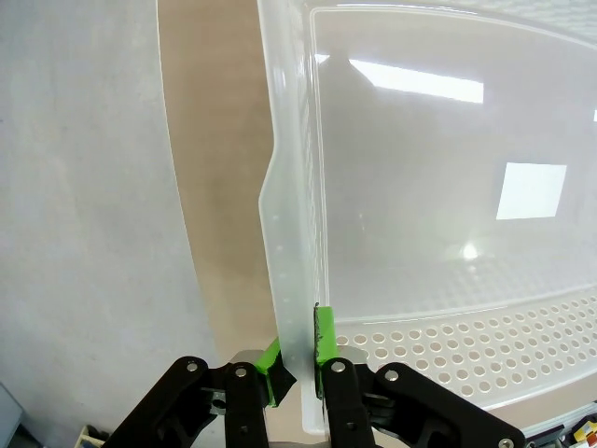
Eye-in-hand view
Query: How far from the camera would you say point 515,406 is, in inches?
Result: 10.8 in
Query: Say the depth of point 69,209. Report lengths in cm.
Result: 112.3 cm
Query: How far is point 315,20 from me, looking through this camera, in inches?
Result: 5.4 in
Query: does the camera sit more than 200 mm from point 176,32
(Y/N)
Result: N
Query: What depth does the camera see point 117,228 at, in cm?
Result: 114.8 cm
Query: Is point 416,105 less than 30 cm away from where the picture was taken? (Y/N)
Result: Y
